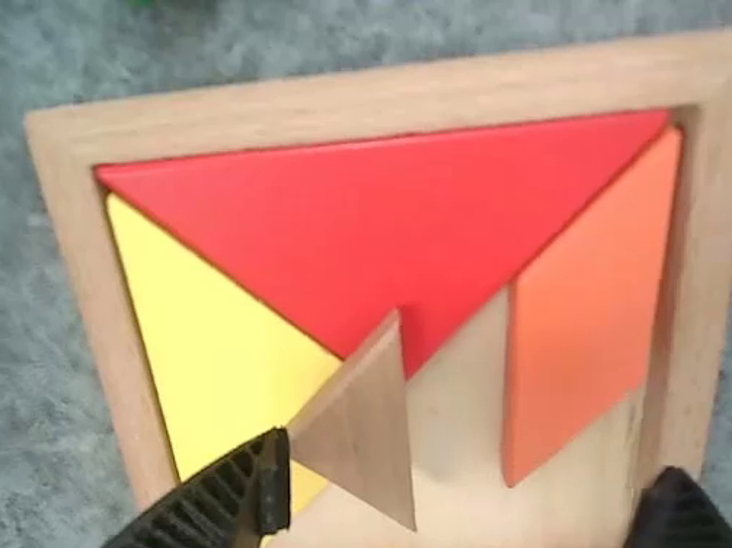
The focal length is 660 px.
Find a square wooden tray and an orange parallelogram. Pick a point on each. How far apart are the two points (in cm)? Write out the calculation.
Square wooden tray: at (358, 102), depth ≈ 11.4 cm
Orange parallelogram: at (584, 320), depth ≈ 13.2 cm
Offset in the image plane ≈ 5.9 cm
Depth offset = 13.2 - 11.4 = 1.8 cm
Straight-line distance = sqrt(offset in the image plane^2 + depth offset^2) = sqrt(5.9^2 + 1.8^2) = 6.2 cm
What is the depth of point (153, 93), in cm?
12.1
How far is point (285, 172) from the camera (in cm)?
11.9
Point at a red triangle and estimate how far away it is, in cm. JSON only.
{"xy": [402, 218], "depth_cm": 12.2}
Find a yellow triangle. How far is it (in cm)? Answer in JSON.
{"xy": [205, 356], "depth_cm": 13.9}
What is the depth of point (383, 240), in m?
0.12
